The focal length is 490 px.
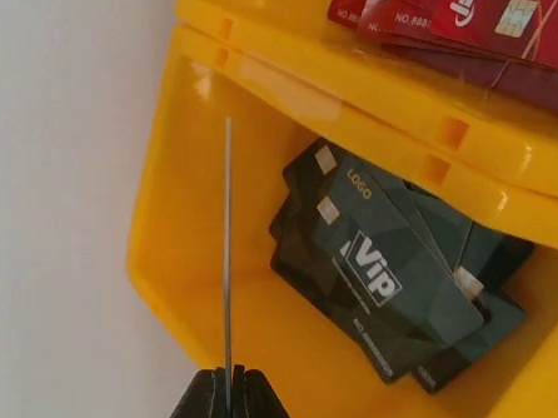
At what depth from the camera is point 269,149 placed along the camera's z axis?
23.5cm

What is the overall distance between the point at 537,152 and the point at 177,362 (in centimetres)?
24.3

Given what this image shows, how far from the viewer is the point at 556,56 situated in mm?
154

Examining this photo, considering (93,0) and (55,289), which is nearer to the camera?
(55,289)

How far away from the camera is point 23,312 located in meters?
0.233

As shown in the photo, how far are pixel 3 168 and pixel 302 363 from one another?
0.559 feet

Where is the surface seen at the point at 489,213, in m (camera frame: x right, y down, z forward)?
(0.046, 0.001, 0.112)

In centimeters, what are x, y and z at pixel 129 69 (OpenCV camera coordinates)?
(-8.8, -8.2, 28.3)

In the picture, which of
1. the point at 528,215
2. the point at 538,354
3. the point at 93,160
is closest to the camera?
the point at 528,215

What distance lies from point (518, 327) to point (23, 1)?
0.267 meters

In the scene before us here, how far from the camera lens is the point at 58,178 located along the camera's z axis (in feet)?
0.818

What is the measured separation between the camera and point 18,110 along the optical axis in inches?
9.33

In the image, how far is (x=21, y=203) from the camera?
236mm

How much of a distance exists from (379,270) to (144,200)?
10.5 centimetres

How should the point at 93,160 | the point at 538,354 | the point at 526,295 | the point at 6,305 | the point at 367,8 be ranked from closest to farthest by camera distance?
the point at 538,354 → the point at 526,295 → the point at 367,8 → the point at 6,305 → the point at 93,160

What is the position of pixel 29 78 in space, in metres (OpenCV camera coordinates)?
(-0.128, -0.067, 0.242)

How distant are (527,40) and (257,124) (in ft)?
0.351

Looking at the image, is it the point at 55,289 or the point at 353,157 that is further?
the point at 55,289

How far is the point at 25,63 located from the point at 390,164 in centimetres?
20.4

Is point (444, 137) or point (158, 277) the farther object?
point (158, 277)

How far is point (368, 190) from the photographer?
0.212 m

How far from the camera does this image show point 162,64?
29.8 cm

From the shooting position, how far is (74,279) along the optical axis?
0.252 m
